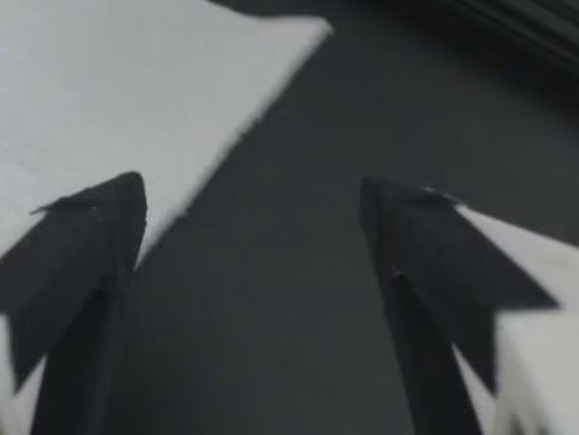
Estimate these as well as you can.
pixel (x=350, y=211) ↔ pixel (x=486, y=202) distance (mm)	57
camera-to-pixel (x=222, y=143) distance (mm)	272
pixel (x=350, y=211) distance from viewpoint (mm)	286
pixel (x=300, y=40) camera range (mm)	299
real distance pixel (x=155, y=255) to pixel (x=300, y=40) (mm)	100
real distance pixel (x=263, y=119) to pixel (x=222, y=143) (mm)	19
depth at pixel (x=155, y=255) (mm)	253
